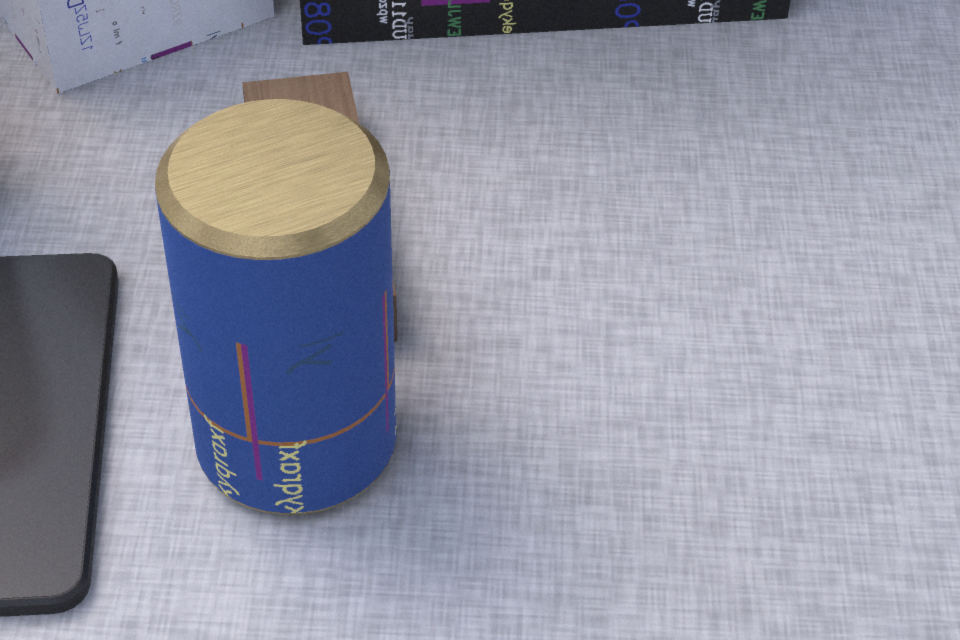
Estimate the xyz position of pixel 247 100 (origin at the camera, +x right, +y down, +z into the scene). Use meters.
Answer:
(-0.088, -0.083, 0.667)

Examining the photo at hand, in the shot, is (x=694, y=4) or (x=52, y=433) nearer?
(x=52, y=433)

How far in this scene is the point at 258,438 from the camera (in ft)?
1.740

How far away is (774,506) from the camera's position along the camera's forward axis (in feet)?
1.862

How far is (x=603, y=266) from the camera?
2.106 feet

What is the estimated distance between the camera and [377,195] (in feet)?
1.606

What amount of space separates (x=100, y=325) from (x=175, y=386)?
0.115 feet

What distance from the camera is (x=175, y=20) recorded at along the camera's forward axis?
713 mm

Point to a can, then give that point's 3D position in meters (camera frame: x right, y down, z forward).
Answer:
[283, 301], at (-0.054, -0.005, 0.487)

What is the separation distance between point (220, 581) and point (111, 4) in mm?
259

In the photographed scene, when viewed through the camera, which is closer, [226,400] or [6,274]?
[226,400]

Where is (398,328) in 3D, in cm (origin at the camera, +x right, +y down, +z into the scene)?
(-2.9, 0.3, 61.9)

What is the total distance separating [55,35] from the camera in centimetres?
68.5

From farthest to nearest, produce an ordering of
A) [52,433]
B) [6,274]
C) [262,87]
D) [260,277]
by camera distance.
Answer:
[262,87], [6,274], [52,433], [260,277]

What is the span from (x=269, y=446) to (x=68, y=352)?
0.339 ft

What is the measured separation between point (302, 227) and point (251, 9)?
0.915ft

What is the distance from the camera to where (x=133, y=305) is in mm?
624

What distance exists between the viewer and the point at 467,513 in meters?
0.563
